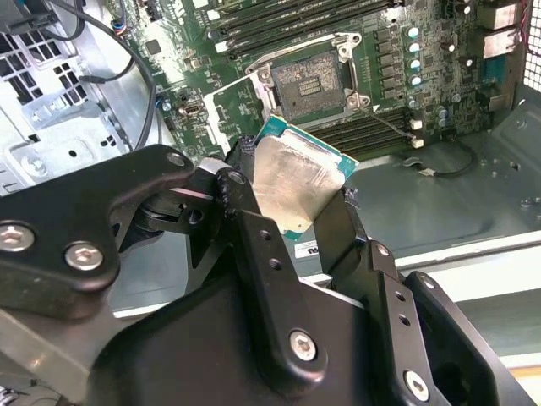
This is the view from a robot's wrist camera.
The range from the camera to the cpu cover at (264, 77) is 294 mm.
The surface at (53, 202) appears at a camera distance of 67 mm.
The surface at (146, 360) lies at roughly 53 mm from the camera.
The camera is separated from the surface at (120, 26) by 263 mm.
